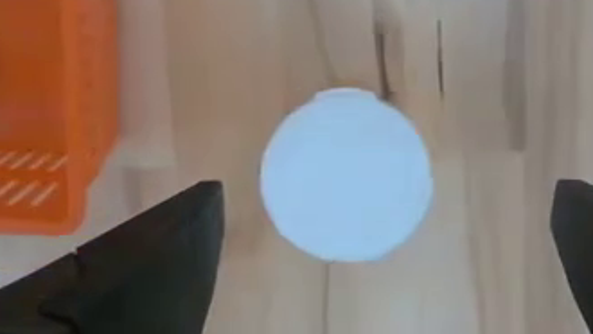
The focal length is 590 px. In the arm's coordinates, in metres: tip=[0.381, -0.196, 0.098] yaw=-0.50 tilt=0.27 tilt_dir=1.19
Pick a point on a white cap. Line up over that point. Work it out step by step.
White cap: pixel (345, 167)
Where the gripper would land: (378, 158)
Error right in the image ≈ -0.008 m
Error up in the image ≈ -0.003 m
Image right, in the arm's axes = (cos(yaw), sin(yaw)) = (cos(-0.50), sin(-0.50)) = (0.878, -0.479)
Image up, in the arm's axes = (-sin(yaw), cos(yaw)) = (0.479, 0.878)
Move = error right × image right + error up × image up = -0.008 × (0.878, -0.479) + (-0.003) × (0.479, 0.878) = (-0.008, 0.001) m
New position = tip + move = (0.381, -0.196) + (-0.008, 0.001) = (0.373, -0.195) m
Length of the move = √((-0.008)² + 0.001²) = 0.008 m
Lined up to begin with (within 0.02 m)? 0.008 < 0.02, so yes
